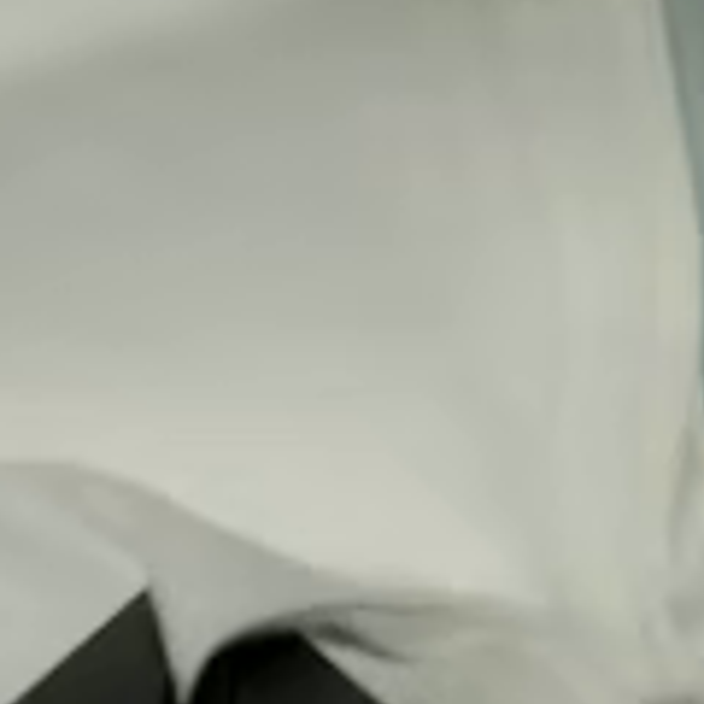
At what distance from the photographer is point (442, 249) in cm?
25.1

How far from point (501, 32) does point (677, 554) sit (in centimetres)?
9.6

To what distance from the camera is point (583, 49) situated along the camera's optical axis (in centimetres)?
23.0

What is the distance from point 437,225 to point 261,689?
4.66 inches

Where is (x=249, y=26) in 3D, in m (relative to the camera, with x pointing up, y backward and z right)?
(0.061, -0.251, -0.019)

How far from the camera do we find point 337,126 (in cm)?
25.2

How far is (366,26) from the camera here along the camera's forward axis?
9.63 inches

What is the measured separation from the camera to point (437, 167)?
24.8 centimetres

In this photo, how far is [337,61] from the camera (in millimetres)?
248

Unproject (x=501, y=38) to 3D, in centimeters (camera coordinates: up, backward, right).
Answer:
(5.4, -23.7, 2.5)

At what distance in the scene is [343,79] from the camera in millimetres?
249

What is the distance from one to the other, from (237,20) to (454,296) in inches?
2.58

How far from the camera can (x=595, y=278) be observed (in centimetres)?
24.1

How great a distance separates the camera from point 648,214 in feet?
0.763

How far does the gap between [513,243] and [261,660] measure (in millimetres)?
109

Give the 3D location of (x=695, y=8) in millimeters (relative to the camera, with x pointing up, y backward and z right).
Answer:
(53, -218, 53)

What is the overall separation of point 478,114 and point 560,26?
0.068ft

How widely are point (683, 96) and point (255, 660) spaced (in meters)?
0.118
